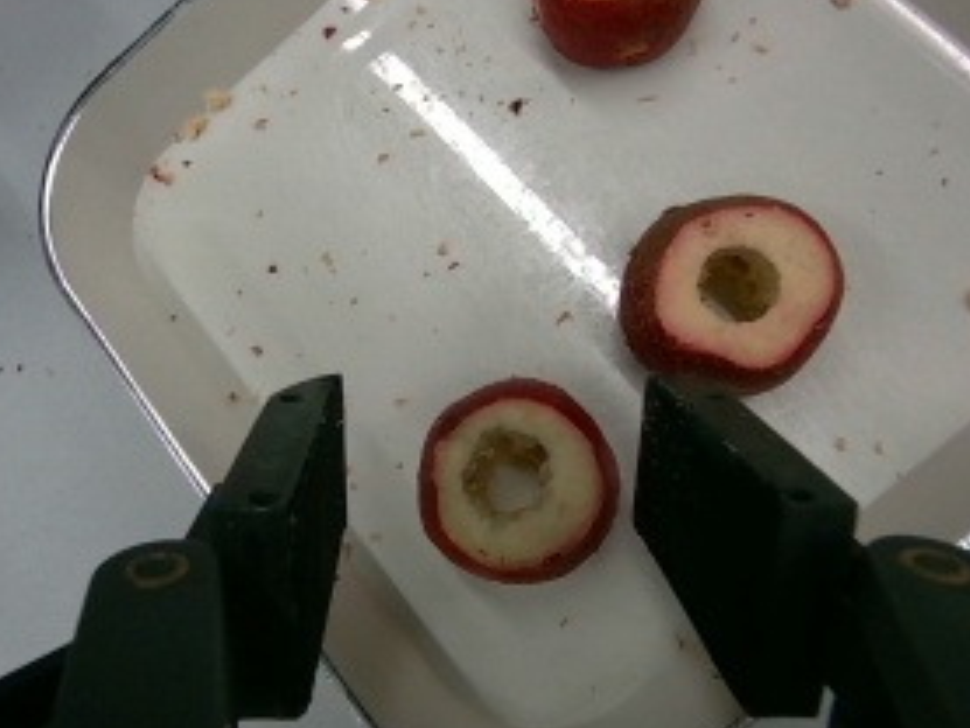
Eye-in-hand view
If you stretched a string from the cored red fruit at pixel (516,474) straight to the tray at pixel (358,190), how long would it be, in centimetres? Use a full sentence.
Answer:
From the cored red fruit at pixel (516,474) to the tray at pixel (358,190) it is 6.2 centimeters.
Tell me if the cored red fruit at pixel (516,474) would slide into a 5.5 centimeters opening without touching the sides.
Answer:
Yep
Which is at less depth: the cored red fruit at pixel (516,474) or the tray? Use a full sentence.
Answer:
Looking at the cored red fruit at pixel (516,474) and the tray, the camera sits closer to the cored red fruit.
